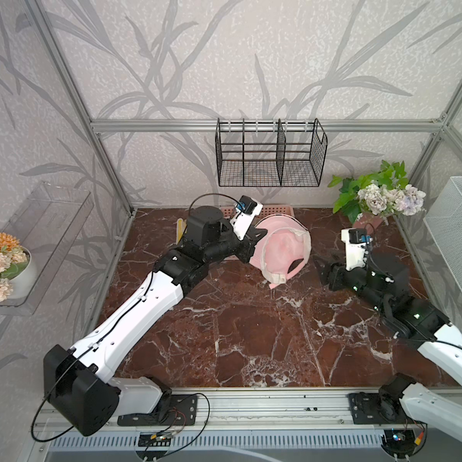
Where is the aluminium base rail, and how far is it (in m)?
(251, 407), 0.766 m
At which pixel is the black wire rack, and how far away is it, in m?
(250, 153), 1.075 m
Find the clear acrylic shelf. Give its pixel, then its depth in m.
(48, 222), 0.753 m
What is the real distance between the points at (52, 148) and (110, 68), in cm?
28.9
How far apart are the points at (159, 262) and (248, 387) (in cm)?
48.6
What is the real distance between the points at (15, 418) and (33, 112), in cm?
77.1
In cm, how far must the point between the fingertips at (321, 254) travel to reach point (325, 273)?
8.9
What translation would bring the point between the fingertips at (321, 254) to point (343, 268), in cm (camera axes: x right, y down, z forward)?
2.3, 2.2, -10.1
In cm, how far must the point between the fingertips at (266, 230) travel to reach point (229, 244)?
13.2
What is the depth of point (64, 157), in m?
0.861
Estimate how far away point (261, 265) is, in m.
0.784
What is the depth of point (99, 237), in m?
1.065
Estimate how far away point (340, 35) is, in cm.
78.6
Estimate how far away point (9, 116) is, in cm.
66.6
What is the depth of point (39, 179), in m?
0.761
